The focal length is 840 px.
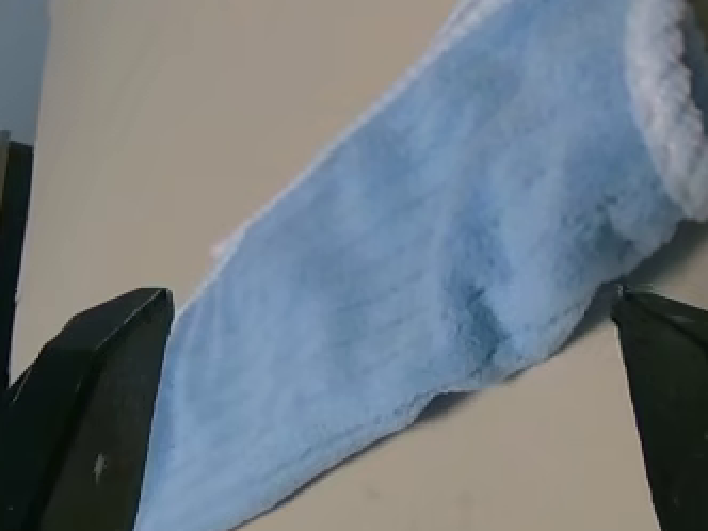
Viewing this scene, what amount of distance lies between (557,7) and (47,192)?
81.3cm

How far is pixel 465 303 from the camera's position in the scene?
20.6 cm

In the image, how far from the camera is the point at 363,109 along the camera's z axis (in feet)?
1.014

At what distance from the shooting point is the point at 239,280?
35.1 centimetres

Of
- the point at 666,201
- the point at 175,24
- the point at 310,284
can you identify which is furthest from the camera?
the point at 175,24

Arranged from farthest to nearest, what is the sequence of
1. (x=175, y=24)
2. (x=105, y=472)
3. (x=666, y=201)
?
(x=175, y=24), (x=666, y=201), (x=105, y=472)

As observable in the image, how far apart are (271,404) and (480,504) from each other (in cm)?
10.7

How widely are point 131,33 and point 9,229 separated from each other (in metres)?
0.843

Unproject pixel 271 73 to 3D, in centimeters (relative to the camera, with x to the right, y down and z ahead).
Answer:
(-4.0, -9.3, 40.0)

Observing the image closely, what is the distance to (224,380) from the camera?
34.2cm

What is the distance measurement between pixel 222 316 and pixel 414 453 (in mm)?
144

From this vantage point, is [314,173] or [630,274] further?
[314,173]

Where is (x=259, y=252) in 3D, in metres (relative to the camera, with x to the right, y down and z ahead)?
(-0.038, -0.005, 0.338)

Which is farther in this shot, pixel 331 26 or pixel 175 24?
pixel 175 24

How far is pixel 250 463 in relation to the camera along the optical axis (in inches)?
12.04

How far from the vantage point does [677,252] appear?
0.579 ft

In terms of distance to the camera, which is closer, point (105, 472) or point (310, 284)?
point (105, 472)

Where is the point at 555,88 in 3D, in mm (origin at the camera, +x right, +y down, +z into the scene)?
(47, -42, 198)

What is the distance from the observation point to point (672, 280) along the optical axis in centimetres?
17.5

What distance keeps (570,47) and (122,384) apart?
0.468 ft

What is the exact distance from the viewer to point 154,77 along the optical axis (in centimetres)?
60.3

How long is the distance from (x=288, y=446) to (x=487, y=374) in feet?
0.317

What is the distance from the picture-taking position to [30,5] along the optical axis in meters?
1.640
